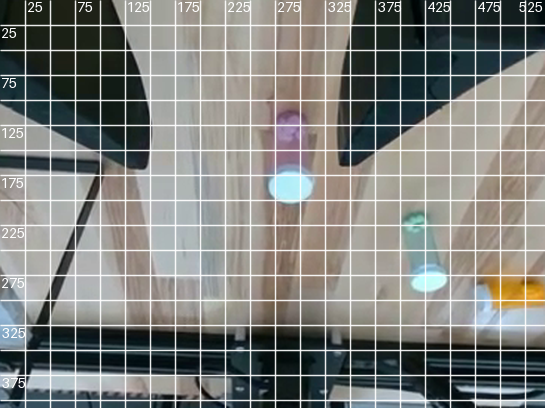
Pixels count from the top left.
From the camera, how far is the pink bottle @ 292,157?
Its depth is about 0.289 m.
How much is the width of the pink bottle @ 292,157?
Just about 0.025 m.
